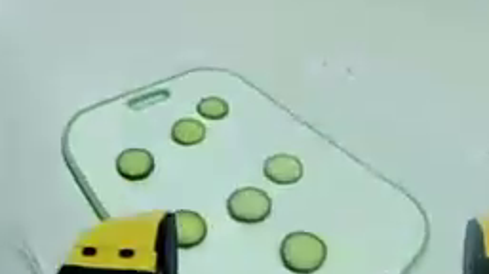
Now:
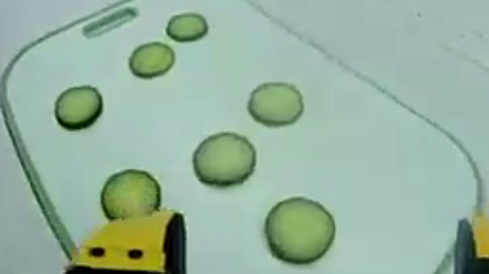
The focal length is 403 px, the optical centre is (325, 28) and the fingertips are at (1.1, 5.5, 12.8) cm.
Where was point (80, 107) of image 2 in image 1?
[137, 164]
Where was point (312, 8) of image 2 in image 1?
[307, 96]
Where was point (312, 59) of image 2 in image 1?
[309, 137]
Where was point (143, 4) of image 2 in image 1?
[174, 87]
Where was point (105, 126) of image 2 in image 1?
[158, 179]
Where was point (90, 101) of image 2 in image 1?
[144, 160]
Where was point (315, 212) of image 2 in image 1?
[313, 240]
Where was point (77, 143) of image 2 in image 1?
[137, 190]
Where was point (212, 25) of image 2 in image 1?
[232, 107]
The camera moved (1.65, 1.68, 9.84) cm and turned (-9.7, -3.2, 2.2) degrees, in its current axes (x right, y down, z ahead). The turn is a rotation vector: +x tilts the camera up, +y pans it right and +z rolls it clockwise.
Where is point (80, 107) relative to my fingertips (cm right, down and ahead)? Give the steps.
Match in image 1: (137, 164)
Lens distortion: too large to triangulate
Estimated depth ≈ 20.2 cm
Right of the camera ≈ -14.4 cm
Down from the camera ≈ 4.7 cm
From the fingertips = (right, down, depth) - fingertips = (-14.4, 4.7, 20.2) - (1.1, 5.5, 12.8) = (-15.5, -0.8, 7.4) cm
Would closing now pinch that exact spot? no
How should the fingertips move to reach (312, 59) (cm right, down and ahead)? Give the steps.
Match in image 1: (309, 137)
Lens distortion: small
With the camera's turn undone = (309, 137) rotated by (9.7, 3.2, -2.2) degrees = (334, 66)
Parallax in x = 334 - 312 = 22 px
Pixels from centre = 334 - 325 = 9 px
Depth = (focal length · move right - pixels from centre · move ahead) / parallax = (403 · 1.65 - 9 · 9.84) / 22 = (664.95 - 88.56) / 22 = 576.39 / 22 = 26.2 cm
Right of the camera = (x - centre x) · depth / focal length = (312 - 325) · 26.2 / 403 = -0.8 cm
Down from the camera = (y - centre y) · depth / focal length = (59 - 28) · 26.2 / 403 = 2.0 cm
From the fingertips = (right, down, depth) - fingertips = (-0.8, 2.0, 26.2) - (1.1, 5.5, 12.8) = (-1.9, -3.5, 13.4) cm
Would closing now pinch that exact spot? no
